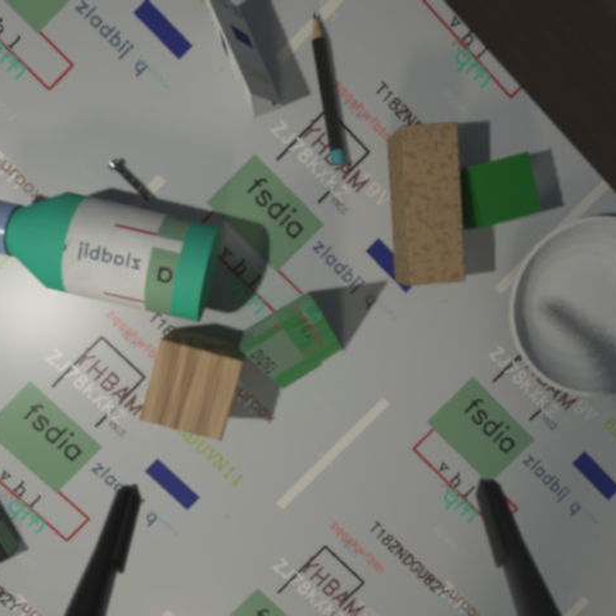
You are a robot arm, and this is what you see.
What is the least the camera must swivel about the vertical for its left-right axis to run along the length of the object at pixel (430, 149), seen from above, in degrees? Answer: About 86°.
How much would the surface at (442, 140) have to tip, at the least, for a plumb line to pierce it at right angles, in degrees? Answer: About 0°.
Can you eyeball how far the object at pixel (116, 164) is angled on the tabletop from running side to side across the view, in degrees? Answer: About 45°.
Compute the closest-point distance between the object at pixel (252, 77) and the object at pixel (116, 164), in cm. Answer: About 7.9 centimeters.
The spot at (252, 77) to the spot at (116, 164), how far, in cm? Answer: About 9.9 centimeters.
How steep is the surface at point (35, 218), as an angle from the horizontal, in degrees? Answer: About 40°.
